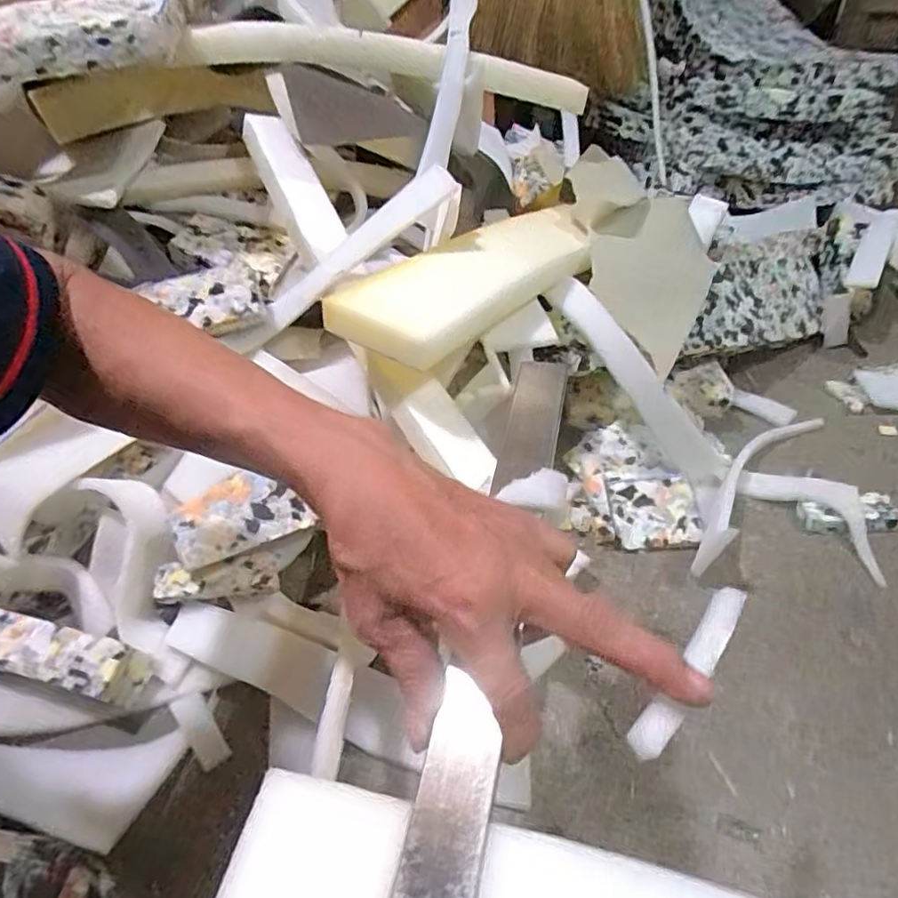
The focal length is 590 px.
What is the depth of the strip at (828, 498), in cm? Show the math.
Endpoints: (736, 486), (887, 584)
True size ≈ 20.1 cm
Size in pixels = sqrt((887 - 736)^2 + (584 - 486)^2) = 180 px
Depth = focal length * true size / size in pixels = 590 * 20.1 / 180 = 65.9 cm
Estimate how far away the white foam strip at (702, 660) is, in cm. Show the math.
Endpoints: (740, 589), (637, 756)
True size ≈ 8.3 cm
Size in pixels = sqrt((740 - 637)^2 + (756 - 589)^2) = 196 px
Depth = focal length * true size / size in pixels = 590 * 8.3 / 196 = 25.0 cm
